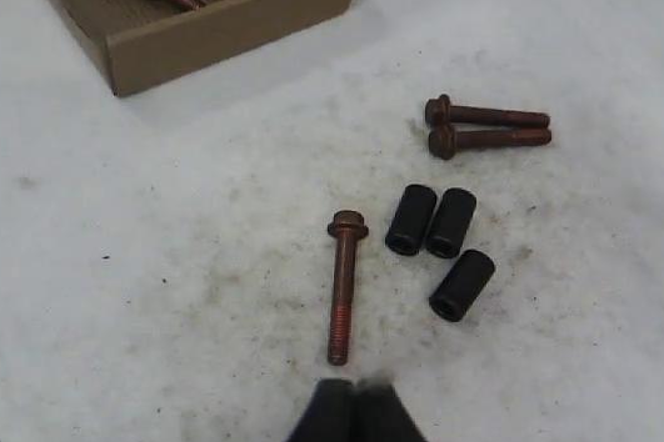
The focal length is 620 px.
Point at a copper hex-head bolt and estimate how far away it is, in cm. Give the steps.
Position in the image: (348, 227)
Opposite edges: (348, 210), (348, 355)
Apparent size = 355 - 210 = 145 px
Physical size: about 6.9 cm
Depth = focal length * physical size / apparent size = 620 * 6.9 / 145 = 29.5 cm
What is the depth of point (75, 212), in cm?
28.7
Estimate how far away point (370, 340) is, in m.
0.284
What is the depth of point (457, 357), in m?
0.288
